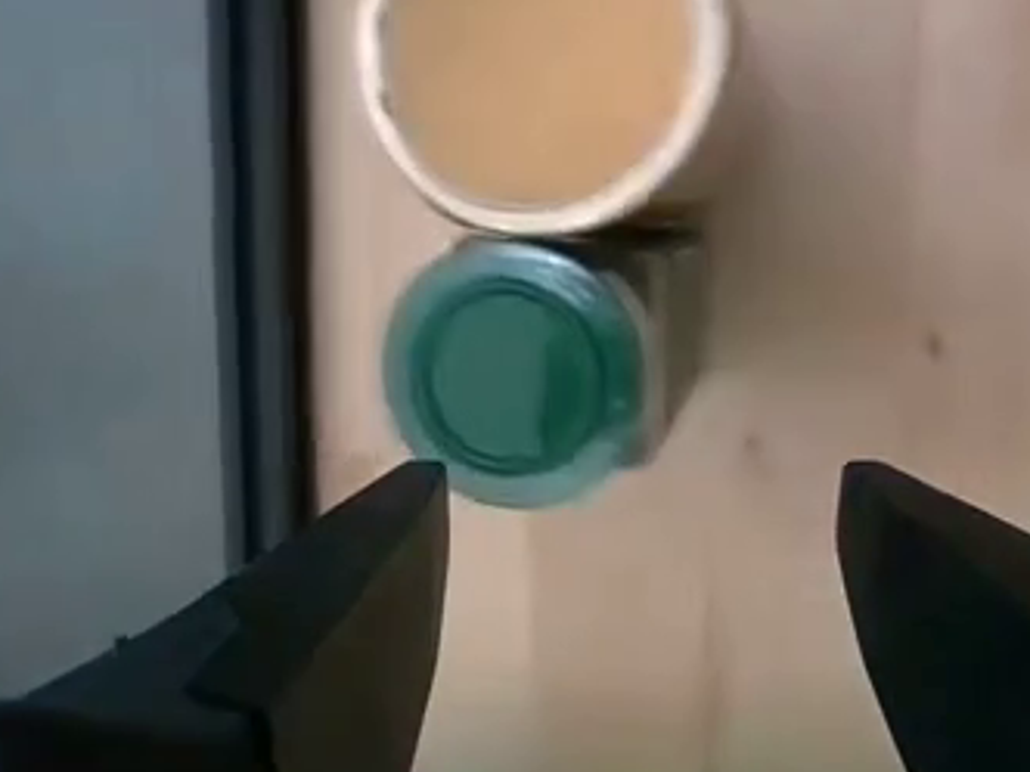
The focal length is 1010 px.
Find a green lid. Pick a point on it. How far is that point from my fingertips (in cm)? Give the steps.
Where the fingertips would meet: pixel (650, 513), depth: about 11.0 cm
Green lid: pixel (510, 348), depth: about 15.9 cm
Ahead = object depth - fingertip depth = 15.9 - 11.0 = 4.9 cm
Right of the fingertips: about -1.7 cm
Down from the fingertips: about -1.7 cm
Straight-line distance = sqrt(ahead^2 + right^2 + down^2) = sqrt(4.9^2 + (-1.7)^2 + (-1.7)^2) = 5.5 cm
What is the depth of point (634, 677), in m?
0.277
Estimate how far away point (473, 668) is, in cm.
28.8
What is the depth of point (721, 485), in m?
0.263
